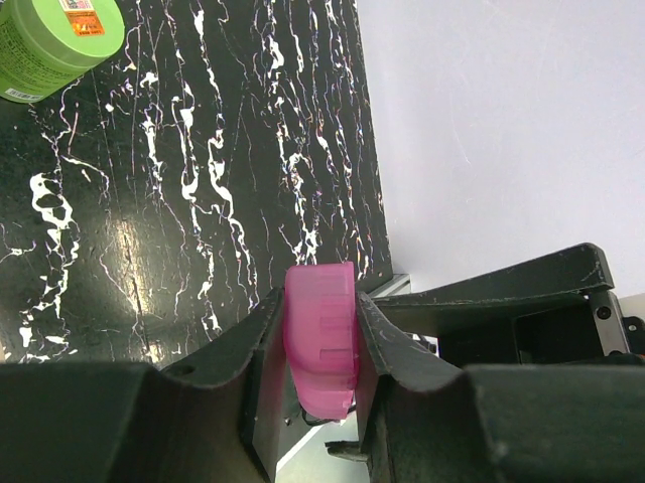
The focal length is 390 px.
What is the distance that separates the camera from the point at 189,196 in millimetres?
399

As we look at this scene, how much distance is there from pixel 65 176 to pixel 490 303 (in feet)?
1.04

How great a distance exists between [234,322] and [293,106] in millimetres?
306

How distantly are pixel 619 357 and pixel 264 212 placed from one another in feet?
1.29

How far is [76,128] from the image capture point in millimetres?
312

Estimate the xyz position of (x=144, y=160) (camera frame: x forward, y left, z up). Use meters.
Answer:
(0.359, 0.165, 0.078)

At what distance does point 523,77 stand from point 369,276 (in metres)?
0.42

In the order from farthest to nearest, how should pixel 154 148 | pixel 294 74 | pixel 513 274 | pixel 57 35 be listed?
pixel 294 74 → pixel 154 148 → pixel 57 35 → pixel 513 274

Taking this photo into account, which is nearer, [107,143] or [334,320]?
[334,320]

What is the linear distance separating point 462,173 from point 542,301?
61.4 cm

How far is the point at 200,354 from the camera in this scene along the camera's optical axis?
0.08 m

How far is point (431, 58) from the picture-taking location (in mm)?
724

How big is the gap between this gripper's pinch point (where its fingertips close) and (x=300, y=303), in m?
0.03

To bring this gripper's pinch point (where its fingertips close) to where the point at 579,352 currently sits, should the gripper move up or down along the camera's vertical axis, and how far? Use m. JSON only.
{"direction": "down", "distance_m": 0.028}

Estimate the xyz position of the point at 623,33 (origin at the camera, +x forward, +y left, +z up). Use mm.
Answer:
(574, -441, 312)

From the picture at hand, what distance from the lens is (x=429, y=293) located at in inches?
7.55

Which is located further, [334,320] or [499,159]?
[499,159]

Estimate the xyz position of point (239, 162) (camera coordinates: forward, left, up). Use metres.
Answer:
(0.457, 0.098, 0.096)

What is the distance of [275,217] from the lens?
505mm

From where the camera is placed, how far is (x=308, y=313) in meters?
0.12

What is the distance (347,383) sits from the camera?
126 mm

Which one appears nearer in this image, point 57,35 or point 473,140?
point 57,35

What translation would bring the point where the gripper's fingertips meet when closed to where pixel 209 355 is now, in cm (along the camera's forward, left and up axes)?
(-6.8, 2.2, -0.4)

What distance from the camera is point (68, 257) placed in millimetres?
303

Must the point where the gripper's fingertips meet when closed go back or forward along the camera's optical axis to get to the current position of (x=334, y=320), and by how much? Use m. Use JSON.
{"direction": "back", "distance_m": 0.027}

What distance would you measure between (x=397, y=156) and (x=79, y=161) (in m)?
0.61

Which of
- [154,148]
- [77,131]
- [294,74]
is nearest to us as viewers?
[77,131]
